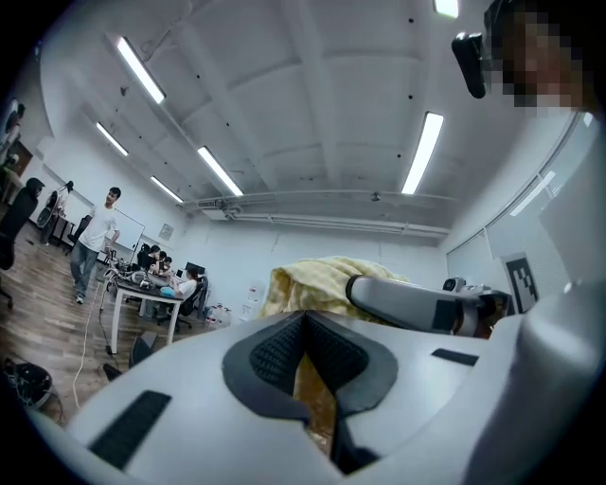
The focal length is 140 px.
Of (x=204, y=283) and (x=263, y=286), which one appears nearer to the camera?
(x=204, y=283)

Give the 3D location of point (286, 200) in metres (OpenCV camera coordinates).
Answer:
(-0.406, -1.058, 3.551)

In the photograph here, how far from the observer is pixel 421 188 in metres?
2.29

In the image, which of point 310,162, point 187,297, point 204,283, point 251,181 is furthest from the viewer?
point 251,181

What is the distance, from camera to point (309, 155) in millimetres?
2604

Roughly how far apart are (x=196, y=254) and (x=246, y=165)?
308.8cm

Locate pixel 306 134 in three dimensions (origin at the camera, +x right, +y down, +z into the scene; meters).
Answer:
(0.071, -1.916, 2.214)

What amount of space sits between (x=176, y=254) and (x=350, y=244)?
18.276ft

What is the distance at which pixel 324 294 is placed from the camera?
105 mm

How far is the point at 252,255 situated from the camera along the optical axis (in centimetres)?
340.3

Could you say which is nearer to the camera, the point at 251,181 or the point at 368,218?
the point at 368,218

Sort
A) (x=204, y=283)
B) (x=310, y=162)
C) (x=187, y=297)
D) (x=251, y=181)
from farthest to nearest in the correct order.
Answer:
(x=251, y=181)
(x=310, y=162)
(x=204, y=283)
(x=187, y=297)

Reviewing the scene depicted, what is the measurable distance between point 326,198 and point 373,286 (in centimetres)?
336.3

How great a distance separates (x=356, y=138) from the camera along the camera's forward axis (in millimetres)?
2063

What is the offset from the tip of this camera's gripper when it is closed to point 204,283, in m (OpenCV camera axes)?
(-1.766, 0.706, 2.131)

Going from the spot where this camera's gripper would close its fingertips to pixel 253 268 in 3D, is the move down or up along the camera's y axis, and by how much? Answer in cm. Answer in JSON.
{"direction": "down", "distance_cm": 57.8}

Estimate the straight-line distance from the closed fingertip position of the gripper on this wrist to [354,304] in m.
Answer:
0.03

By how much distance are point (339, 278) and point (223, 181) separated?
2.98 meters

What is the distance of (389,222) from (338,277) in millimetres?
2844

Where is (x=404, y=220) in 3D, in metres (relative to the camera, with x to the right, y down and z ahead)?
(2.179, -0.459, 2.651)

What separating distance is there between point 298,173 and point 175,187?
3.77m

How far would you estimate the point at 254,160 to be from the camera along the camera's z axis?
2.70 m

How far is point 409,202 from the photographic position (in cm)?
263.8

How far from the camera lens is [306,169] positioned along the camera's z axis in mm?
2926

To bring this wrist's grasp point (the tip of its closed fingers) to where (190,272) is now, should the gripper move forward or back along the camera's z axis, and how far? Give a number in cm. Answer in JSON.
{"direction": "forward", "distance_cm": 205.6}

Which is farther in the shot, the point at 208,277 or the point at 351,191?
the point at 208,277

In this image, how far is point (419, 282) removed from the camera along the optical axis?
229.1 cm
